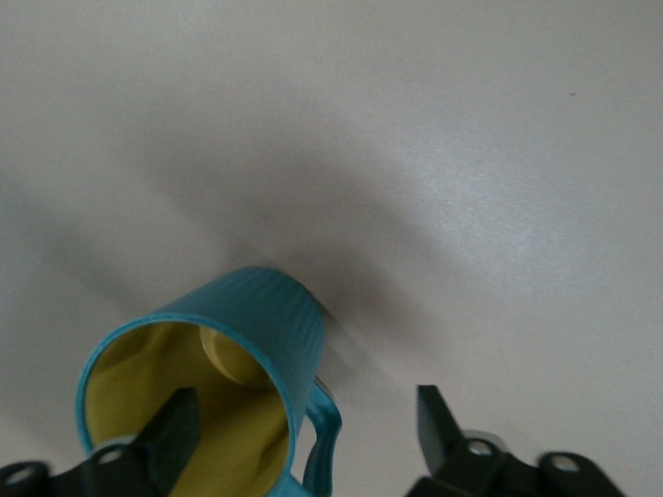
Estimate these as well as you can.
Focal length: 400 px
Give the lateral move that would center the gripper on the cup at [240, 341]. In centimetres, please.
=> It comes to 2.2 centimetres left.
